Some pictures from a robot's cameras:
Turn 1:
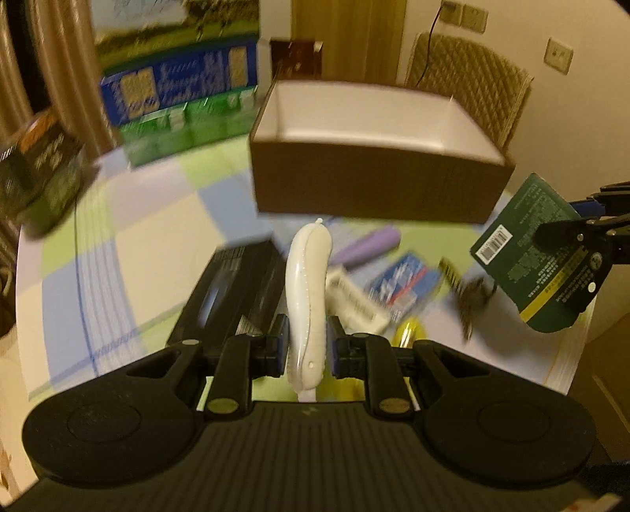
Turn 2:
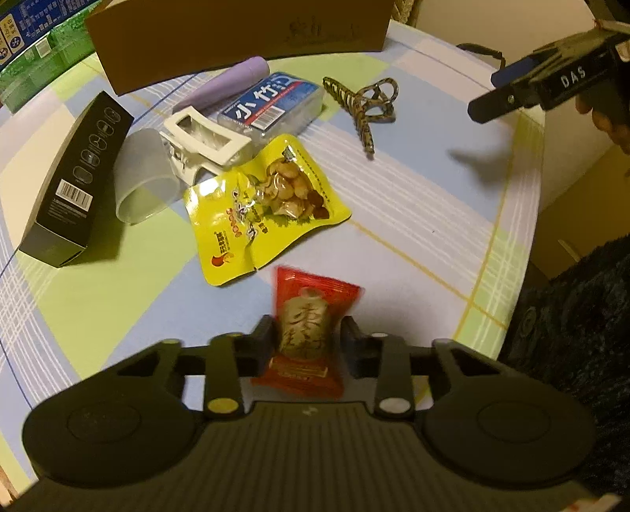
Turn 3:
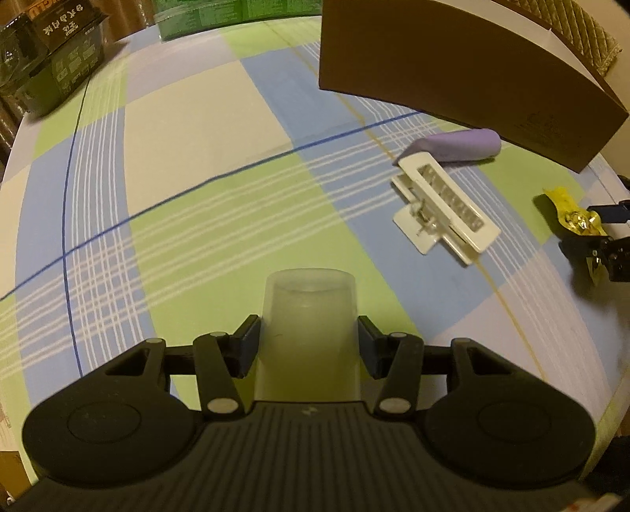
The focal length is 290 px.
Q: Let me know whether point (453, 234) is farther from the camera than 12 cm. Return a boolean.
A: true
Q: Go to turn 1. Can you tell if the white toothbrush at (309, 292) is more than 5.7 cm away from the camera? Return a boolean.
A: true
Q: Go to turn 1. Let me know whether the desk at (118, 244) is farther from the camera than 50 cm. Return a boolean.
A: false
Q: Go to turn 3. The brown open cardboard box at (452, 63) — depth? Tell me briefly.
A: Around 19.3 cm.
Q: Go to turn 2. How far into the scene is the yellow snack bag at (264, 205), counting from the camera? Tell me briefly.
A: Close to 18.2 cm.
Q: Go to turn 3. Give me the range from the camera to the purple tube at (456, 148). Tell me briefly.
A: Roughly 20.8 cm from the viewpoint.
